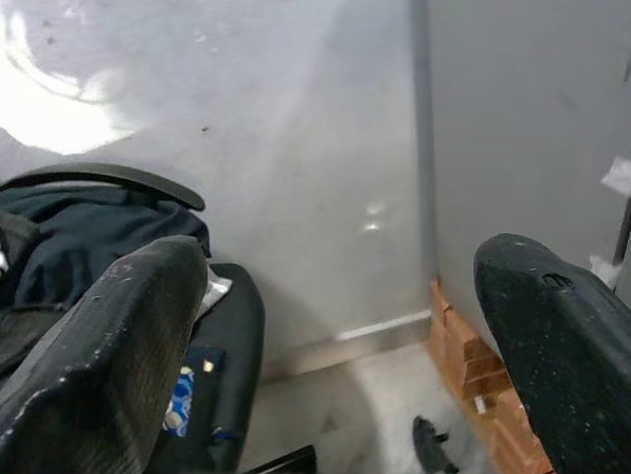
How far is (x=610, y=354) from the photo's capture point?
61 mm

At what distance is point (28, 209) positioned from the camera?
0.617 metres

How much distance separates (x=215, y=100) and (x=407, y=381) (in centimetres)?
79.1

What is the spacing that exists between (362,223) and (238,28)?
18.06 inches

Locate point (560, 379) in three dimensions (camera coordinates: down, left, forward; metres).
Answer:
(0.024, -0.041, 0.072)

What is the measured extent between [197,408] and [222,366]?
7.8 cm

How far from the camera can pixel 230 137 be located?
2.663 feet

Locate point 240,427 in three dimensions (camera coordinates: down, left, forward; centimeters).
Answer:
(24.9, 9.8, 56.6)

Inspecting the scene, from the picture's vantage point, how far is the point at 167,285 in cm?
7.9

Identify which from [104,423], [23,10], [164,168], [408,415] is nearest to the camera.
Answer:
[104,423]

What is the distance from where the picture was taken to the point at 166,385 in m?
0.081

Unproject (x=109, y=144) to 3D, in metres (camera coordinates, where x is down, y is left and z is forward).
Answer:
(-0.167, 0.373, 0.778)

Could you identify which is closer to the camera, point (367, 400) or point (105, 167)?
point (105, 167)

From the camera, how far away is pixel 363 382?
110.3cm

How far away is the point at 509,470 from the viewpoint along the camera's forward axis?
792 mm

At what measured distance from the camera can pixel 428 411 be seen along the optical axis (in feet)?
3.282

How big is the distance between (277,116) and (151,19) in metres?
0.259

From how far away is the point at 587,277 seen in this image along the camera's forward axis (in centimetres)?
7.5

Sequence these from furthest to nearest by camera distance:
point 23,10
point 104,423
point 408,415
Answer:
point 408,415
point 23,10
point 104,423

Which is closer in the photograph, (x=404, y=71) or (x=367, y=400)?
(x=404, y=71)

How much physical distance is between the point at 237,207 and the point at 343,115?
27.8 centimetres

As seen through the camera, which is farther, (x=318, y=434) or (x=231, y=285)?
(x=318, y=434)

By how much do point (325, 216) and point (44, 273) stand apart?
538 mm
